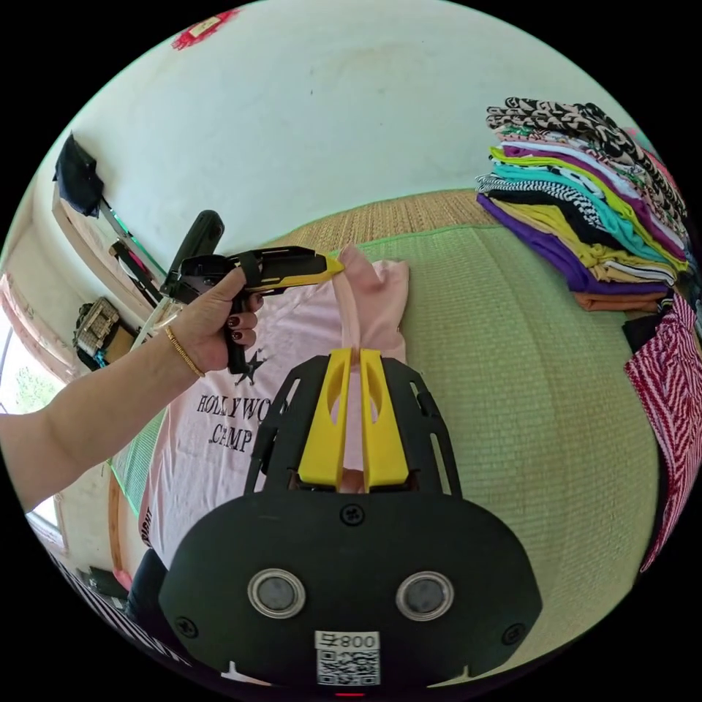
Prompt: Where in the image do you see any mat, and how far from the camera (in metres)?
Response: (512,380), 0.201 metres

